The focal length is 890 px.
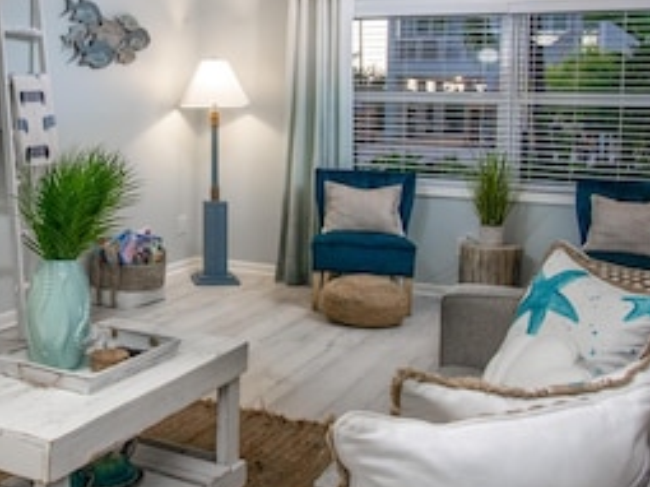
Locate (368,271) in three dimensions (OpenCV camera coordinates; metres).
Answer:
(0.23, 0.15, 5.41)

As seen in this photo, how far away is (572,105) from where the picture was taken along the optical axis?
19.4 feet

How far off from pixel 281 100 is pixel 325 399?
3.03m

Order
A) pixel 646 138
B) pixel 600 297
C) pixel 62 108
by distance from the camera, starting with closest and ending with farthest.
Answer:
1. pixel 600 297
2. pixel 62 108
3. pixel 646 138

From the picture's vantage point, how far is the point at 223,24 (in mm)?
6440

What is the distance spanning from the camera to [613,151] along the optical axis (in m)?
5.91

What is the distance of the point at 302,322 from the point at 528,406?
3778mm

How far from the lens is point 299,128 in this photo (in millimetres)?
6165

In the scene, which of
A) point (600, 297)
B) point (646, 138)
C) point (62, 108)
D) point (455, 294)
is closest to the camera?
point (600, 297)

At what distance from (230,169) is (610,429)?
543 cm

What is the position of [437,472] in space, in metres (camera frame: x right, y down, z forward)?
(0.14, 0.30, 1.29)

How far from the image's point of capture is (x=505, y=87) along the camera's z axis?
5983 mm

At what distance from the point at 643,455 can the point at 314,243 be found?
13.8ft

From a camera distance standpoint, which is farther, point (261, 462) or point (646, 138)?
point (646, 138)

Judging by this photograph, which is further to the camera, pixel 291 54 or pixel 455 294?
pixel 291 54

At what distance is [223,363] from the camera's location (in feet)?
8.69

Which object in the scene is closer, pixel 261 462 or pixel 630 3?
pixel 261 462

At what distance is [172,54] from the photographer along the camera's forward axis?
6080mm

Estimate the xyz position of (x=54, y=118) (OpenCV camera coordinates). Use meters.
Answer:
(-1.48, -0.68, 4.71)

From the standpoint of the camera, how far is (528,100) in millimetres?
5959

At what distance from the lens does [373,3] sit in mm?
6079

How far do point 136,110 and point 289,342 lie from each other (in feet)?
6.42

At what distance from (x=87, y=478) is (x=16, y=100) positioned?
2.41 metres
